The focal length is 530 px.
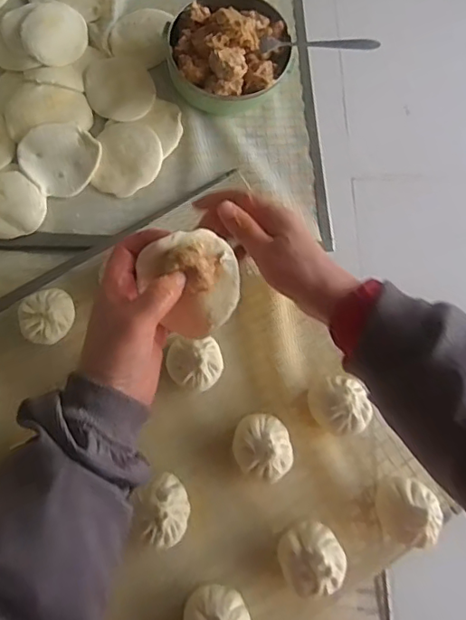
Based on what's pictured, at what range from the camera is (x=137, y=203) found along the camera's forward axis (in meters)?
0.594

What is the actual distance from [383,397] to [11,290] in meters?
0.380

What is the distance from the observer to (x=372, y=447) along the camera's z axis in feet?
2.025

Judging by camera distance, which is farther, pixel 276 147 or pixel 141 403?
pixel 276 147

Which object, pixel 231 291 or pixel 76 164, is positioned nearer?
pixel 231 291

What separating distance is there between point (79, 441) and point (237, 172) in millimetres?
378

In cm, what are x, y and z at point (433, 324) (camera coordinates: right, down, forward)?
(13.4, 0.3, 40.9)

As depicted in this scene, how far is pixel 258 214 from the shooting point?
45.1cm

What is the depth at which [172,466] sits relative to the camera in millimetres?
547

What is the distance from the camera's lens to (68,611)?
0.326 meters

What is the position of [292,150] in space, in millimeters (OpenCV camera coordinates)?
(71, -196, 633)

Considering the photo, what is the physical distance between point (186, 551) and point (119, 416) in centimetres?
22.8

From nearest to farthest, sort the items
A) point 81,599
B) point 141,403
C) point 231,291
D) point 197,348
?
point 81,599, point 141,403, point 231,291, point 197,348

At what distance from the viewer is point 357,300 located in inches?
17.23

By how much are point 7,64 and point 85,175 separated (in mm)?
183

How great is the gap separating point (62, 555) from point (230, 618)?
247 millimetres

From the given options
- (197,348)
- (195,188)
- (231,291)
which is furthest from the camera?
(195,188)

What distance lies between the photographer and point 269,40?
57.8 cm

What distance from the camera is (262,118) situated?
2.088 feet

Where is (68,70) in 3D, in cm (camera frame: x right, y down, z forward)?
(-20.2, -29.5, 58.2)

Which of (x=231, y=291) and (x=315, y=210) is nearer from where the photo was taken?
(x=231, y=291)

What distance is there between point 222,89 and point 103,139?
0.150 metres

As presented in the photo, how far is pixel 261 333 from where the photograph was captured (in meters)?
0.590
